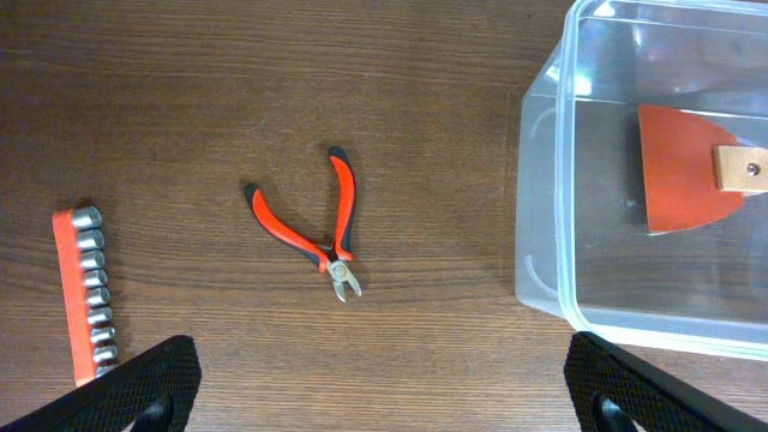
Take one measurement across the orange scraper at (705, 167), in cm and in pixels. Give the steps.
Physical span ≈ 8.3 cm
Opposite edges: (701, 117), (710, 222)
Apparent span = sqrt((710 - 701)^2 + (222 - 117)^2) = 105 px
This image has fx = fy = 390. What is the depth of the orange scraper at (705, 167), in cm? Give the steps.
Depth = focal length * physical span / apparent span = 390 * 8.3 / 105 = 30.8 cm
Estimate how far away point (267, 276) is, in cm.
27.8
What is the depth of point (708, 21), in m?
0.216
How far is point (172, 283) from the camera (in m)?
0.275
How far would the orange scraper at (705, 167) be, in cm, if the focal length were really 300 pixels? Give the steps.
Depth = focal length * physical span / apparent span = 300 * 8.3 / 105 = 23.7 cm
